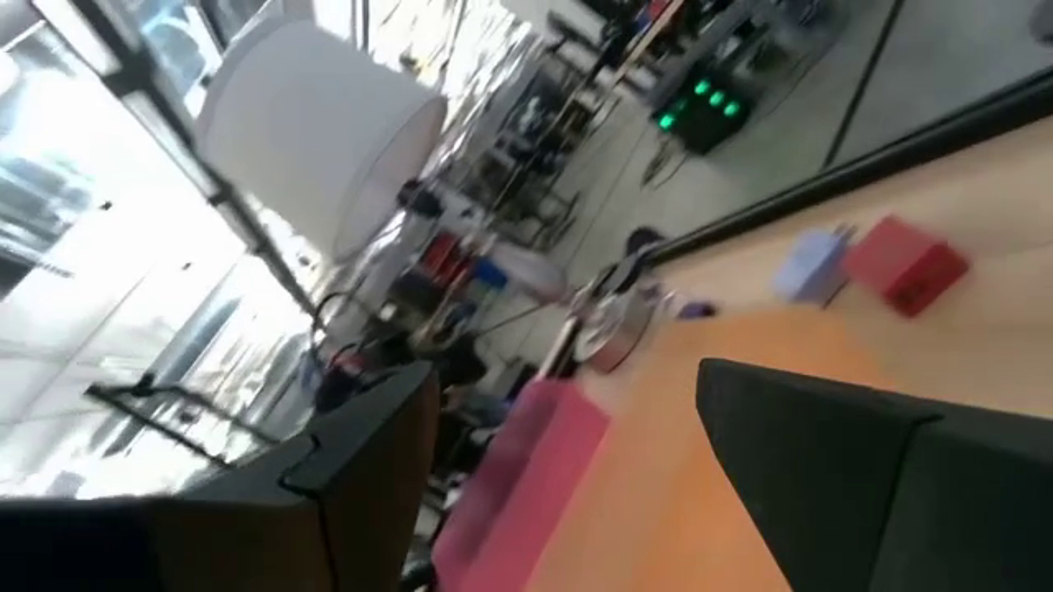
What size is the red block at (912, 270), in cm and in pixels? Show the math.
Real span ≈ 5.8 cm
Edges: (864, 236), (942, 291)
Apparent span = √((942 - 864)² + (291 - 236)²) = 95 px
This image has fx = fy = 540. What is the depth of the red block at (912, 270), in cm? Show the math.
Depth = focal length · real span / apparent span = 540 · 5.8 / 95 = 33.0 cm
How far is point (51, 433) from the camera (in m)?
3.787
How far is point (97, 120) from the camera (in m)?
3.031
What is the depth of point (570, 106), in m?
4.880
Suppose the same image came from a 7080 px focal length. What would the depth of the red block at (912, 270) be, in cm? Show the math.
Depth = focal length · real span / apparent span = 7080 · 5.8 / 95 = 432.3 cm
